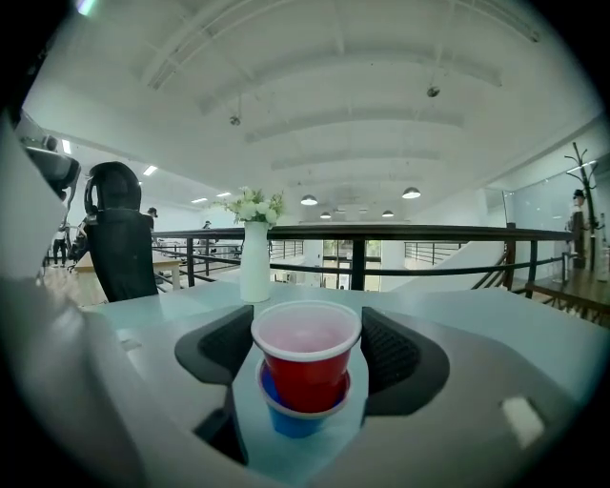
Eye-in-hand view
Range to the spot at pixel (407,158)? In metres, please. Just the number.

3.94

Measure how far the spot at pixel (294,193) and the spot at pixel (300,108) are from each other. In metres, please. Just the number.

3.79

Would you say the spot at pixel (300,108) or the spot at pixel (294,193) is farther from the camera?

spot at pixel (294,193)

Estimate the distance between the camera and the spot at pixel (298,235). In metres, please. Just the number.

0.81

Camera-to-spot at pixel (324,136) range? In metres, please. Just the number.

3.61

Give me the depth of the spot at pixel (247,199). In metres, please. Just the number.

0.39

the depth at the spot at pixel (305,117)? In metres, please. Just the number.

2.92

